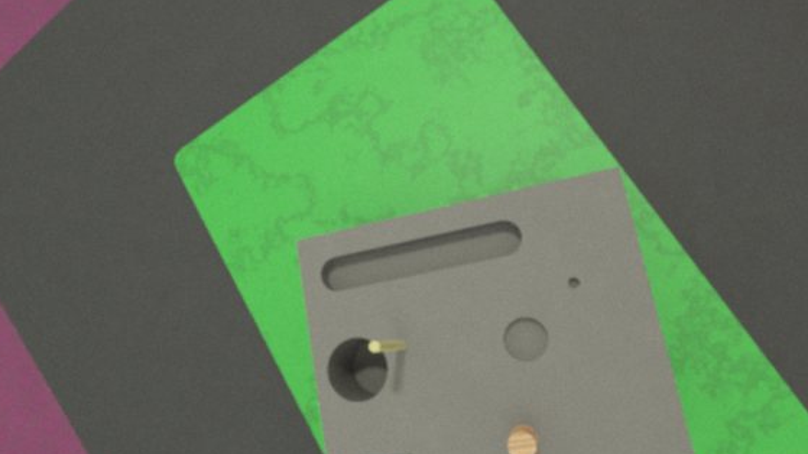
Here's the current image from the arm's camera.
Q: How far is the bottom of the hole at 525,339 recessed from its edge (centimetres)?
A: 0.6
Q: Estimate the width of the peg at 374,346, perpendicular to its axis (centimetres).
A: 0.6
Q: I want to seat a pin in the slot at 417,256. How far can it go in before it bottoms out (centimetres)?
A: 1.4
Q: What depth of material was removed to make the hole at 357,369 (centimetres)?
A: 5.2
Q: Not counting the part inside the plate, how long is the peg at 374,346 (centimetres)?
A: 6.1
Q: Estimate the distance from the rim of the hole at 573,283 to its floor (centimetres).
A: 0.5
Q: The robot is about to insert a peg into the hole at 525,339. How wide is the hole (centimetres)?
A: 2.5
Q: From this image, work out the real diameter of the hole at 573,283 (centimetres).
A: 0.7
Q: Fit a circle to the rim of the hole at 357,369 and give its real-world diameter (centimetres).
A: 3.9
